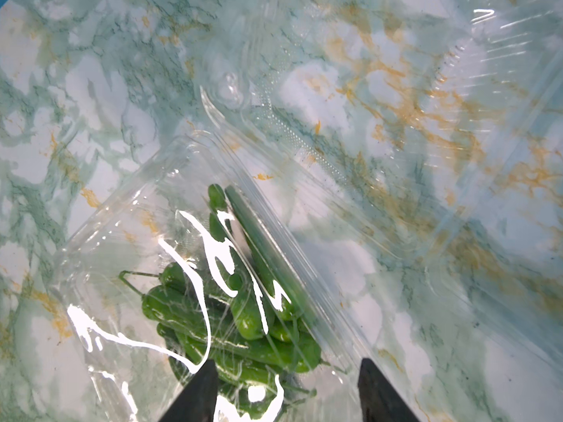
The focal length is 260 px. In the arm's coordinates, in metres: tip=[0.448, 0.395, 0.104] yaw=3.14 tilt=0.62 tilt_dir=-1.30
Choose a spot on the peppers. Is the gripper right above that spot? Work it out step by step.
Peppers: at (249, 316)
Going straight down, the gripper lands at: (298, 334)
Gap right in the picture ≈ -0.026 m
Gap up in the picture ≈ 0.010 m
Picture right, in the arm's axes = (cos(yaw), sin(yaw)) = (cos(3.14), sin(3.14)) = (-1.000, 0.002)
Picture up, in the arm's axes = (-sin(yaw), cos(yaw)) = (-0.002, -1.000)
Move = gap right × picture right + gap up × picture up = -0.026 × (-1.000, 0.002) + 0.010 × (-0.002, -1.000) = (0.026, -0.010) m
Target = tip + move = (0.448, 0.395) + (0.026, -0.010) = (0.474, 0.385) m
Length of the move = √(0.026² + (-0.010)²) = 0.028 m
Lined up (within 0.02 m)? 0.028 ≥ 0.02, so no
